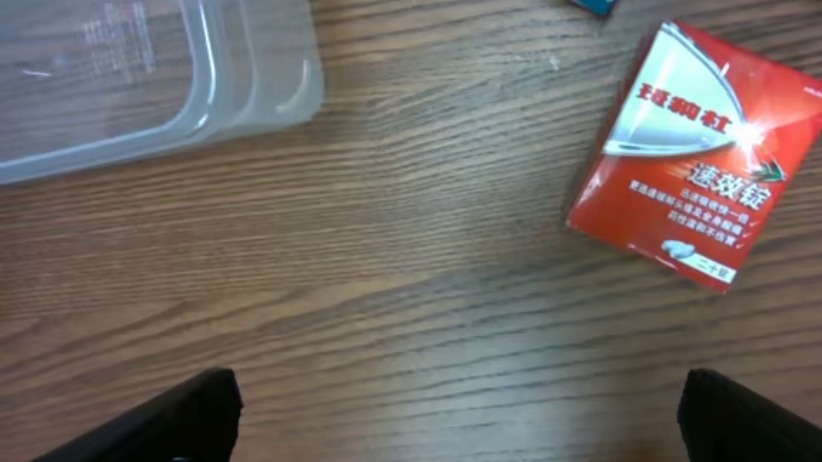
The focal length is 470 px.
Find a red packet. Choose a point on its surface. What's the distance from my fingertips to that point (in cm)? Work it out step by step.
Where the fingertips would meet: at (452, 394), depth ≈ 9.5 cm
Red packet: at (702, 155), depth ≈ 17.8 cm
Ahead = object depth − fingertip depth = 17.8 − 9.5 = 8.3 cm
Right of the fingertips ≈ 9.7 cm
Down from the fingertips ≈ -6.1 cm
Distance = √(ahead² + right² + down²) = √(8.3² + 9.7² + (-6.1)²) = 14.1 cm
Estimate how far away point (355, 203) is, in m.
0.240
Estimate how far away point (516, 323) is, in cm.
23.7
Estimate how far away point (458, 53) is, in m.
0.217
